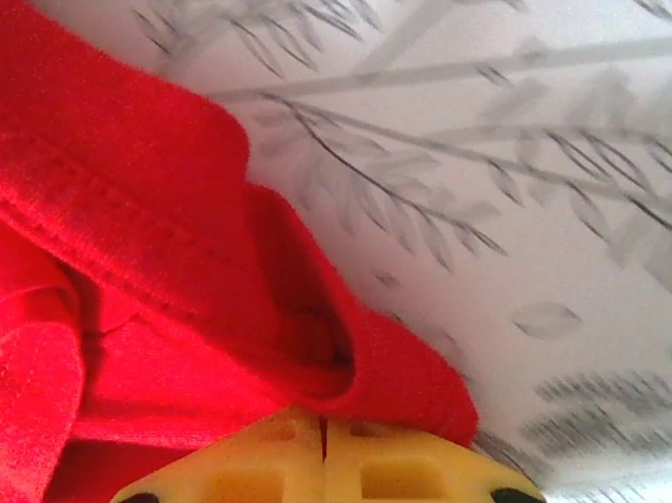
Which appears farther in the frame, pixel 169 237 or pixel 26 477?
pixel 26 477

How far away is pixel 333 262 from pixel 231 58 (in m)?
0.036

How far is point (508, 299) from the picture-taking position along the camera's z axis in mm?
80

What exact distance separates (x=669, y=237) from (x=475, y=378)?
0.113 feet

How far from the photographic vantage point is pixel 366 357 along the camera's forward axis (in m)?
0.078

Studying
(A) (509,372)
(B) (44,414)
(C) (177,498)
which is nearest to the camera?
(C) (177,498)

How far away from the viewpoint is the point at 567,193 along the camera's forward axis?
0.237 feet

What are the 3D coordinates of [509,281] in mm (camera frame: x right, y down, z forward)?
(25, 4, 79)

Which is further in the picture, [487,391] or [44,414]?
[44,414]

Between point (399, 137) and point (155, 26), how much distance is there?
0.145 feet

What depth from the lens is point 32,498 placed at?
0.379 ft

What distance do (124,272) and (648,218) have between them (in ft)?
0.232

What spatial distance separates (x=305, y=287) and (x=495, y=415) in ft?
0.120

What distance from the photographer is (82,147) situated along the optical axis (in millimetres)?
75

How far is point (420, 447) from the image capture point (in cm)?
7.5

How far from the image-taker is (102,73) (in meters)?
0.079

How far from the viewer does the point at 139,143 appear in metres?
0.078

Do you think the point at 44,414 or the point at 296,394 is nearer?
the point at 296,394

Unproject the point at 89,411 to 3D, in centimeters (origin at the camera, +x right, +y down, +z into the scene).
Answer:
(-4.9, 3.2, 10.6)

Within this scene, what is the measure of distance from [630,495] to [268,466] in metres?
0.055

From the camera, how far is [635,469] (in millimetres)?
82

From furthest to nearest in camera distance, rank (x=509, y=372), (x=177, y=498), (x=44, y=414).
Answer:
(x=44, y=414), (x=509, y=372), (x=177, y=498)

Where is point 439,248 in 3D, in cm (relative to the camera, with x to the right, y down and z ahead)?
(1.5, 0.0, 8.1)
